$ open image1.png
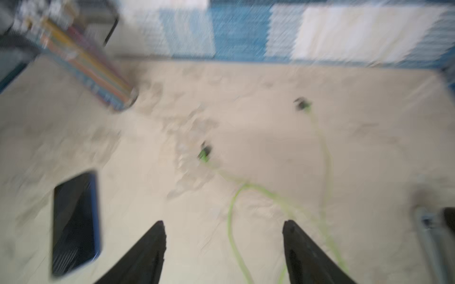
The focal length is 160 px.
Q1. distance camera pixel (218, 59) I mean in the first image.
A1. 44.6 centimeters

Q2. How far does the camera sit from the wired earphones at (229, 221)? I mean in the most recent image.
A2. 26.0 centimeters

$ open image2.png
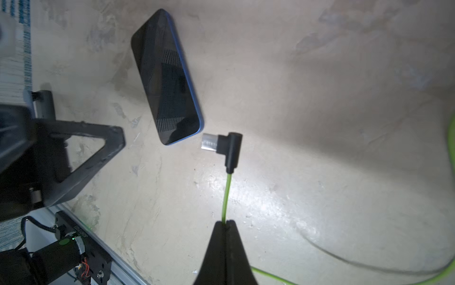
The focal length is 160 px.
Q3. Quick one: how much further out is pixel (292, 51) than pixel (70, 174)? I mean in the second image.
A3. 2.4 centimeters

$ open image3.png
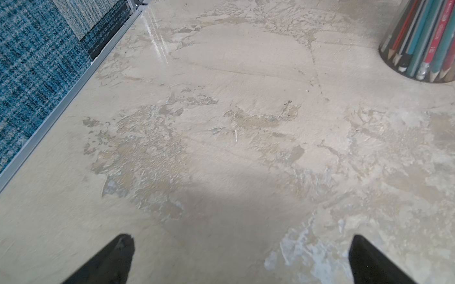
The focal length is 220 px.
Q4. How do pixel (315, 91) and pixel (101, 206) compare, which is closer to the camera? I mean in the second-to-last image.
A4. pixel (315, 91)

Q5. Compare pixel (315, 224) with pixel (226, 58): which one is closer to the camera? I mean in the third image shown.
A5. pixel (315, 224)

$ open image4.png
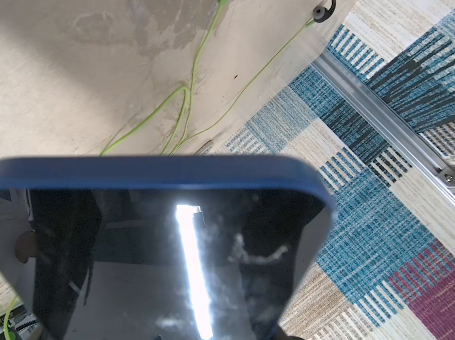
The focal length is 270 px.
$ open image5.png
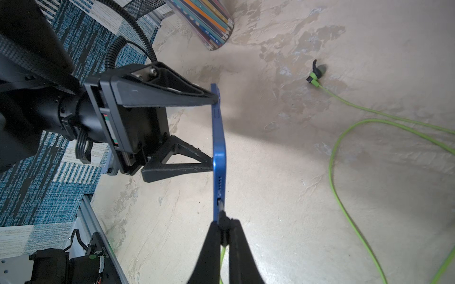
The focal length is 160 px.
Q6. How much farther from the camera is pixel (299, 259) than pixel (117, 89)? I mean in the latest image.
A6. 5.8 centimeters

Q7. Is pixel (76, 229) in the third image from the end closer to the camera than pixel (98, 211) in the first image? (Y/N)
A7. Y

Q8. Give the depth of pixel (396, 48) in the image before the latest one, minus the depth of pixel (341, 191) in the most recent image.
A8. 34.7 centimeters

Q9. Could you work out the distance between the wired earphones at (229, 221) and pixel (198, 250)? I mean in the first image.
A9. 6.2 centimeters

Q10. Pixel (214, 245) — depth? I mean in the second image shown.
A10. 7.5 centimeters

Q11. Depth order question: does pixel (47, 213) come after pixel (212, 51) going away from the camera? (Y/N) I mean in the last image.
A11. Y

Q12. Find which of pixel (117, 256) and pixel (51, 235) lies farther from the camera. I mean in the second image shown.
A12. pixel (51, 235)

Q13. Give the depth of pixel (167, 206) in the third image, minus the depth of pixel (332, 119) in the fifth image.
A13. -3.5 centimeters

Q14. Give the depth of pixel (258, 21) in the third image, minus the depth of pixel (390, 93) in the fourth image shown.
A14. -32.6 centimeters

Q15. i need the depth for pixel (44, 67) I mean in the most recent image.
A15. 14.3 centimeters

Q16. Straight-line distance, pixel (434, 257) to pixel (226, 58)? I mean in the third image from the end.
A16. 24.4 centimeters

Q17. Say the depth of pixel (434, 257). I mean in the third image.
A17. 13.4 centimeters

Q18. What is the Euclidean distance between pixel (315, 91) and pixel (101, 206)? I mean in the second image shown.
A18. 40.5 centimeters

